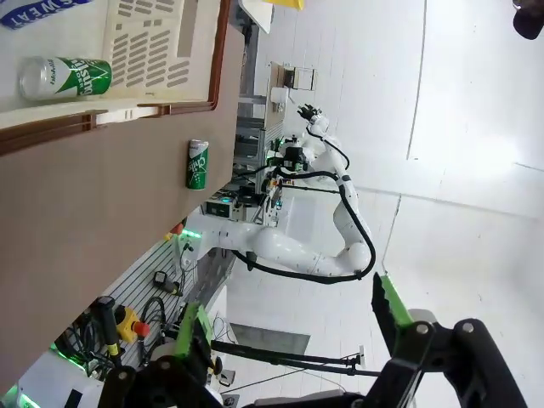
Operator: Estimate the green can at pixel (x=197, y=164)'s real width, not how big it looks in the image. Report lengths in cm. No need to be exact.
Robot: 6 cm
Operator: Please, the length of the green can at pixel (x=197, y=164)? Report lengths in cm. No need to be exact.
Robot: 13 cm
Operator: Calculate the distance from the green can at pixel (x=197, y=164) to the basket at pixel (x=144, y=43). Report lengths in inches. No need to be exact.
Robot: 17 in
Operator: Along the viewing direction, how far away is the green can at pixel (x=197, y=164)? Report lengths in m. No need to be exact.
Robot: 0.80 m
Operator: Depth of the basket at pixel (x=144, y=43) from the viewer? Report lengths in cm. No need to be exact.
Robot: 37 cm
